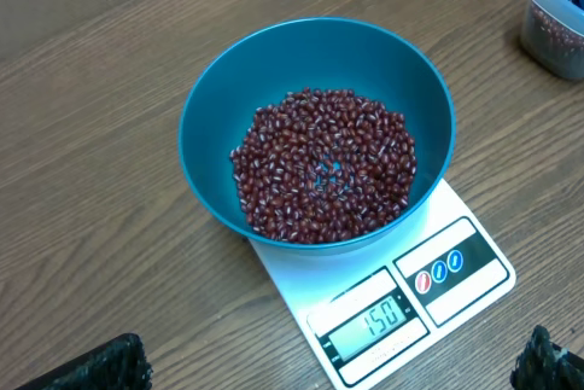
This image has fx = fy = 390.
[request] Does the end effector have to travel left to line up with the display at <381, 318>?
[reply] No.
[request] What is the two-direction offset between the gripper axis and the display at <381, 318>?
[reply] 3.0 centimeters to the right, then 10.9 centimeters down.
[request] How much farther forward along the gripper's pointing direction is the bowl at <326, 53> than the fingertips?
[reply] 24.1 centimeters.
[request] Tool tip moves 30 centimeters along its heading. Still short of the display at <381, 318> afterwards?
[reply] No.
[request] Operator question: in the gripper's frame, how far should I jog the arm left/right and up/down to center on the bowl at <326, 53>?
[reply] 0.9 centimeters to the left, then 5.4 centimeters up.
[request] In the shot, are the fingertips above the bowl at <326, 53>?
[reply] No.
